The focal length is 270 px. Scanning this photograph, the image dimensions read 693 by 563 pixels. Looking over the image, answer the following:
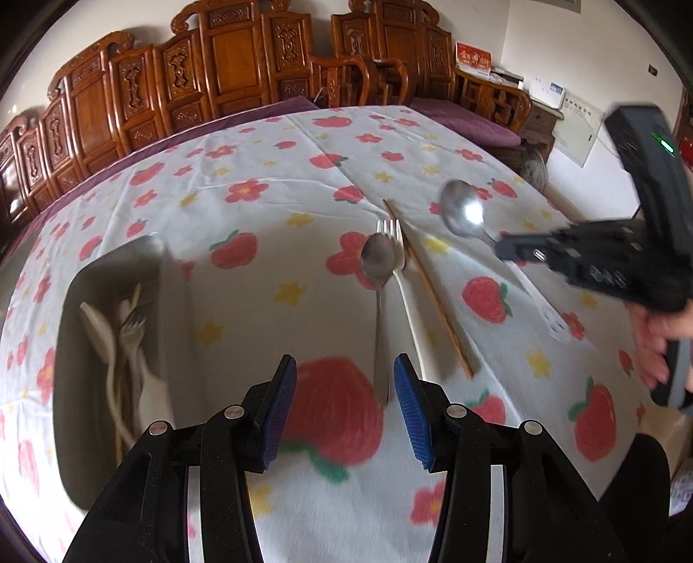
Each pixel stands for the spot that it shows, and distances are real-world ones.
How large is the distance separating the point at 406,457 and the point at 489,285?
0.168 meters

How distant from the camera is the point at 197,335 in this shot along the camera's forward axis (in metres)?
0.187

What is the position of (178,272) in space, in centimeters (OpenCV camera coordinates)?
(-14.2, -1.9, 19.3)

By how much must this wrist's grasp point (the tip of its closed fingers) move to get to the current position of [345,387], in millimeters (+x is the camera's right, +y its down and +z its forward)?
(0, 28, 40)

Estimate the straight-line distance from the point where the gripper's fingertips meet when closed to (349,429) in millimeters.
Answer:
56

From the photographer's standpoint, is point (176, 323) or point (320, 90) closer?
point (176, 323)

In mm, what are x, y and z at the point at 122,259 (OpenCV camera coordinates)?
(-203, -32, 177)

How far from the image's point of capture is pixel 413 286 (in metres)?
0.221

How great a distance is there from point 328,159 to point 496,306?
297 millimetres

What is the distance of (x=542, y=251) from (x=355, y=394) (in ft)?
0.512

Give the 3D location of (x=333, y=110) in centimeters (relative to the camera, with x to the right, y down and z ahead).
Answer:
(-3.0, -43.2, 51.6)

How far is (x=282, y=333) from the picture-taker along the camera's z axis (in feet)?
0.631

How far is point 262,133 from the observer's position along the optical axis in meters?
0.425

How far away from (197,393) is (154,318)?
94 mm

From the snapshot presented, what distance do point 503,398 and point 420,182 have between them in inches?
10.92

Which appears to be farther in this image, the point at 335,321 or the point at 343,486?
the point at 335,321

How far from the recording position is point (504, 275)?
9.19 inches

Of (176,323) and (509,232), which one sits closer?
(176,323)

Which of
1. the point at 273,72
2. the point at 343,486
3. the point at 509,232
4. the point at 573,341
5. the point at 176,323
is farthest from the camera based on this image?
the point at 273,72

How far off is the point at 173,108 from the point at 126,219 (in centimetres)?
92.2

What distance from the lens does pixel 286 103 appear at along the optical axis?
0.888 meters

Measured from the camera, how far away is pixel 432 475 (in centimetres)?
13.5

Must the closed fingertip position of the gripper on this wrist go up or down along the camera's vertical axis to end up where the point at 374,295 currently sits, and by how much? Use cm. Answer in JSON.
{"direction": "up", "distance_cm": 3.4}

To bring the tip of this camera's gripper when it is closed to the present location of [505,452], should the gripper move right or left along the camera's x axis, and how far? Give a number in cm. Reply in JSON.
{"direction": "right", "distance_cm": 5.1}

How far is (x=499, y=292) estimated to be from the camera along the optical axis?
22.1 cm

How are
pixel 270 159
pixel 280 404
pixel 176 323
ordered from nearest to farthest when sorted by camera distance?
pixel 280 404 < pixel 176 323 < pixel 270 159

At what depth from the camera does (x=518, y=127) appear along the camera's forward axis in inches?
34.25
